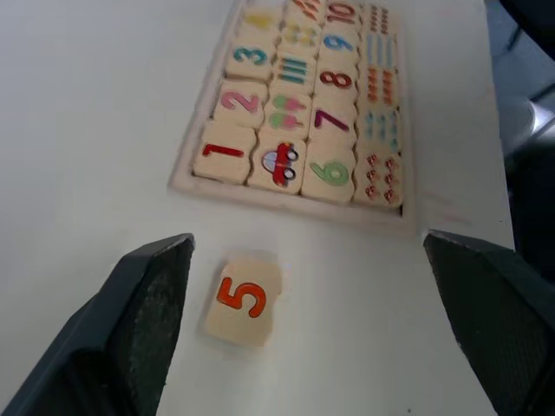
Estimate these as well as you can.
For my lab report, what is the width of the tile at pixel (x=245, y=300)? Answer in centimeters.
around 3 centimeters

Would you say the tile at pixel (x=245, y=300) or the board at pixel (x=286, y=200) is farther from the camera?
the board

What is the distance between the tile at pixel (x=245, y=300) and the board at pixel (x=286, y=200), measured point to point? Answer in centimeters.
around 5 centimeters

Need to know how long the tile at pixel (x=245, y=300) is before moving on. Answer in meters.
around 0.04 meters

